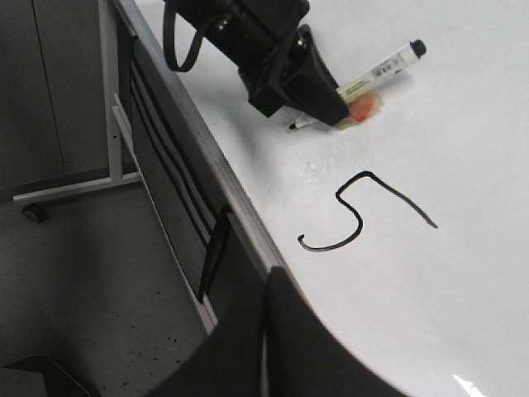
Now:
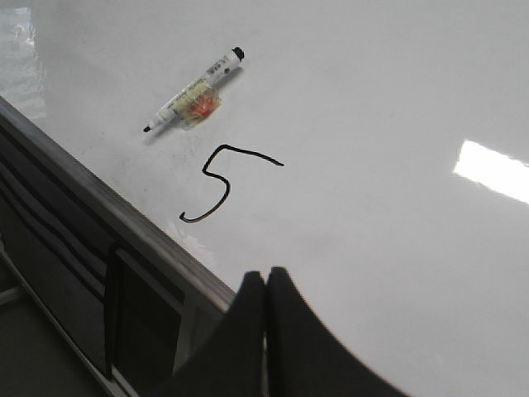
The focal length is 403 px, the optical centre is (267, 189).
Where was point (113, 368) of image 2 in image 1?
[204, 296]
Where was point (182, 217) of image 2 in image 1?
[300, 239]
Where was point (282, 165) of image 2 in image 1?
[435, 226]
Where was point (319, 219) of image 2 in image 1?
[462, 317]
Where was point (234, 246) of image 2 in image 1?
[349, 300]
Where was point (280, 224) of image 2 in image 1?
[411, 300]
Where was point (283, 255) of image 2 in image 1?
[404, 338]
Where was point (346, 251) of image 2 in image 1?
[485, 373]
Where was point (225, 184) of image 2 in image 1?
[357, 222]
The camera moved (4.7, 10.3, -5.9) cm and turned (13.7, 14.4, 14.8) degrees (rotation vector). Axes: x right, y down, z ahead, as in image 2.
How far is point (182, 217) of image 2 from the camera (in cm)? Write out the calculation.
Match in image 1: (300, 239)
Lens distortion: small
Corrected for the turn = (300, 239) rotated by (-13.7, -14.4, -14.8) degrees = (223, 345)
Disparity in y = 345 − 217 = 128 px
Pixels from centre = 345 − 189 = 156 px
Depth = (focal length × move down − pixels from centre × move ahead) ÷ disparity = (403 × 10.3 − 156 × (-5.9)) ÷ 128 = (4150.9 − (-920.4)) ÷ 128 = 5071.3 ÷ 128 = 39.6 cm
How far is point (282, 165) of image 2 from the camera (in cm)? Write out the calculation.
Match in image 1: (435, 226)
Lens distortion: small
Corrected for the turn = (435, 226) rotated by (-13.7, -14.4, -14.8) degrees = (346, 289)
Disparity in y = 289 − 165 = 124 px
Pixels from centre = 289 − 189 = 100 px
Depth = (focal length × move down − pixels from centre × move ahead) ÷ disparity = (403 × 10.3 − 100 × (-5.9)) ÷ 124 = (4150.9 − (-590)) ÷ 124 = 4740.9 ÷ 124 = 38.2 cm
